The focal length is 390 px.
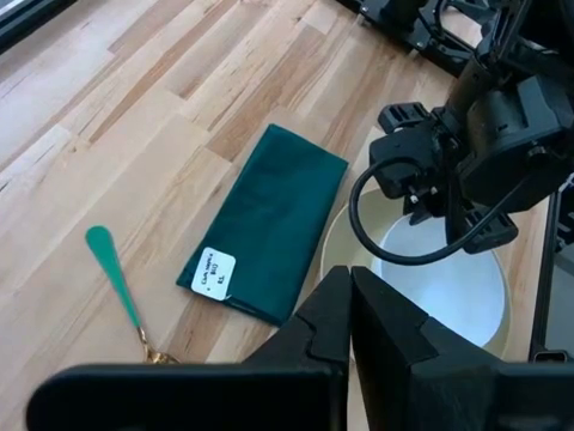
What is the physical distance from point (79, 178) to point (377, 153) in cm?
30.9

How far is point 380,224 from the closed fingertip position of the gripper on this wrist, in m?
0.386

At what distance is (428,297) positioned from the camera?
1.504ft

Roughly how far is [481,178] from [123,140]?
0.378 m

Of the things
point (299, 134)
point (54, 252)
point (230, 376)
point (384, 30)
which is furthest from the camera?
point (384, 30)

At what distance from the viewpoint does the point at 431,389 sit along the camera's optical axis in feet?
0.168

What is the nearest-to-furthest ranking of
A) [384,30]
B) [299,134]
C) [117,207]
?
[117,207]
[299,134]
[384,30]

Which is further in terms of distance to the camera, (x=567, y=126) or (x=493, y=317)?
(x=493, y=317)

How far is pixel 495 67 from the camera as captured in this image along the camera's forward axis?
0.264 m

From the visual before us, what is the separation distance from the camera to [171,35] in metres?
0.531

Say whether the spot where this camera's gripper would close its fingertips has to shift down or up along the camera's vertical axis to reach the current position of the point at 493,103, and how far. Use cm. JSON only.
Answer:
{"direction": "up", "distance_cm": 9.7}

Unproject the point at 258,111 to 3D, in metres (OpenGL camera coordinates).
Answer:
(-0.036, 0.136, -0.517)

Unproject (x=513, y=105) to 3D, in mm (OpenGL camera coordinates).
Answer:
(150, 73, -244)

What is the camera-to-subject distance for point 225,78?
52.6 centimetres

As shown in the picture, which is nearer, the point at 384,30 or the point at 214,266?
the point at 214,266

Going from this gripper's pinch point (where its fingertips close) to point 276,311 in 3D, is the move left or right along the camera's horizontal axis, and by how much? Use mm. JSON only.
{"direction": "left", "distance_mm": 29}

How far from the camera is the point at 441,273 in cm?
46.9

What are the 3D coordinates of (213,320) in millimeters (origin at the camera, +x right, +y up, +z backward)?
(-73, -106, -397)

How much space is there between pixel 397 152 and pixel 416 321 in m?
0.279

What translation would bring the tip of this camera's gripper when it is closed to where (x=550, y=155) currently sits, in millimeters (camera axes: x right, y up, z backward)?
(141, 57, -114)

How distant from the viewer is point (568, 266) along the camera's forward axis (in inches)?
66.87

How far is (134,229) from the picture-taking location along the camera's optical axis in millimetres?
416

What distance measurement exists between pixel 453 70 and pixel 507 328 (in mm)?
443

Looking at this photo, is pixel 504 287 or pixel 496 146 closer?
pixel 496 146

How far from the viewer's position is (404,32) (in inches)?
25.07

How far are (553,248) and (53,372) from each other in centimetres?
65.1

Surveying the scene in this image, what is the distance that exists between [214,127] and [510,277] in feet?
1.468
